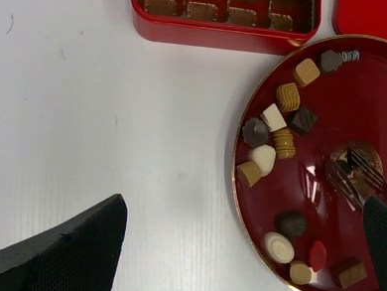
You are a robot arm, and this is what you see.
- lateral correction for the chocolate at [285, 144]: right
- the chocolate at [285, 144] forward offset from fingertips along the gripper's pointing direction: 19.6 centimetres
